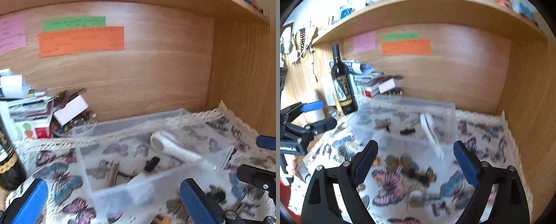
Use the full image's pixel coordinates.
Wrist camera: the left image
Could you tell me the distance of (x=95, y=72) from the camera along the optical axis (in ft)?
1.293

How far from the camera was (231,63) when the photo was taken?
1.445 ft

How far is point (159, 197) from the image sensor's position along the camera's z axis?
0.232 m

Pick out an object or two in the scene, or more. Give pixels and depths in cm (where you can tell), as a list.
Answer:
- clear plastic box [87, 154]
- metal cylinder [112, 172]: 27.0 cm

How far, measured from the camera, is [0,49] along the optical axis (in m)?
0.263

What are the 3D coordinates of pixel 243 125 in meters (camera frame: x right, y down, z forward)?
(0.316, 0.028, 0.418)

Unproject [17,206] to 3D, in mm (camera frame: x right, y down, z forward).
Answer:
(-62, 49, 58)

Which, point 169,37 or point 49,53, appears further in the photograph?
point 169,37

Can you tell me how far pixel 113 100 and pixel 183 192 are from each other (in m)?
0.367

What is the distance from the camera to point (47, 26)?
0.297 metres

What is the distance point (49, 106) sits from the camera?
11.47 inches

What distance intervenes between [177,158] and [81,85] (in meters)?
0.282

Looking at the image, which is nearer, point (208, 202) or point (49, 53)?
point (208, 202)

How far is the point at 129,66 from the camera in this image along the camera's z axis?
42.3 cm

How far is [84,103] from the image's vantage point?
0.340m

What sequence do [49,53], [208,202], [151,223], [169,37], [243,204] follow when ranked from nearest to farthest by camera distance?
1. [208,202]
2. [151,223]
3. [243,204]
4. [49,53]
5. [169,37]

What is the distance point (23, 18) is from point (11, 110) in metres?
0.219

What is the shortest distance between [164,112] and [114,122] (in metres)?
0.117
